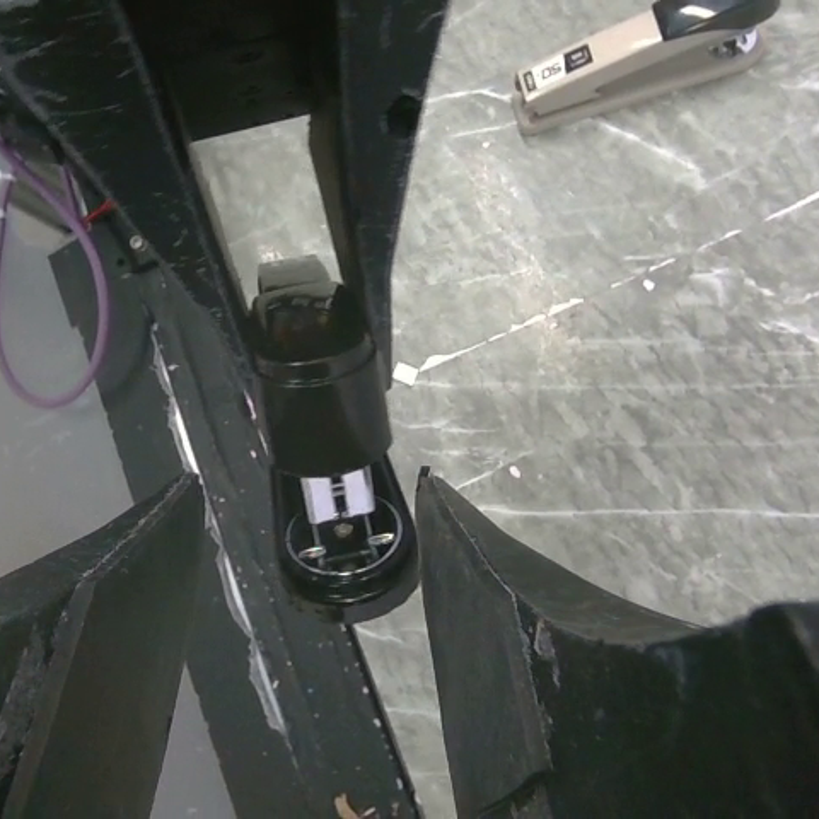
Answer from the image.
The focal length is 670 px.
- How much farther forward along the gripper's axis is the stapler than the fingertips?
- 332 mm
- To get my fingers lined up with the stapler, which way and how far do I move sideways?
- 209 mm to the right
